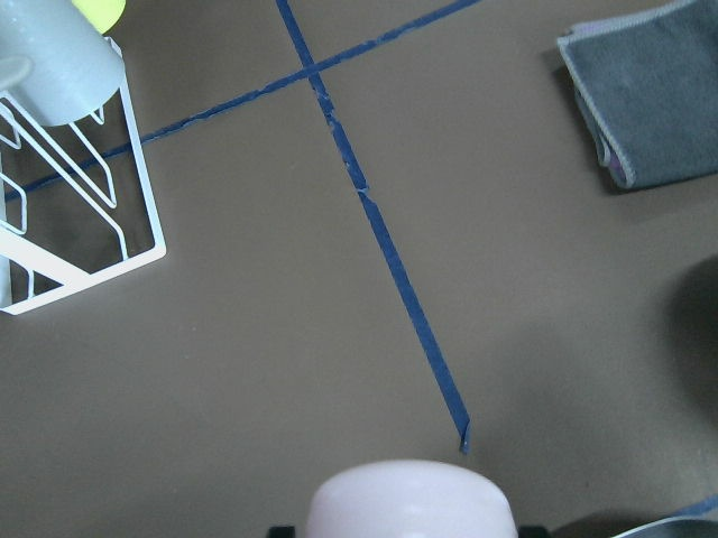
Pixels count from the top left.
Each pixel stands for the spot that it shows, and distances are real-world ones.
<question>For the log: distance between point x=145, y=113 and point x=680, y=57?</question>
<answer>0.452 meters.</answer>
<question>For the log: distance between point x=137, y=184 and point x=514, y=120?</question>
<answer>0.317 meters.</answer>
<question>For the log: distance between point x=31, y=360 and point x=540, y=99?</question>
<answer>0.445 meters.</answer>
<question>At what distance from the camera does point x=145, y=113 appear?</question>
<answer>0.461 meters.</answer>
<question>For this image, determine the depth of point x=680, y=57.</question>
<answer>0.415 meters.</answer>
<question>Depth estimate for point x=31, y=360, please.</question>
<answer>0.377 meters.</answer>
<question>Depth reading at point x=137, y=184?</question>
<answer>0.433 meters.</answer>
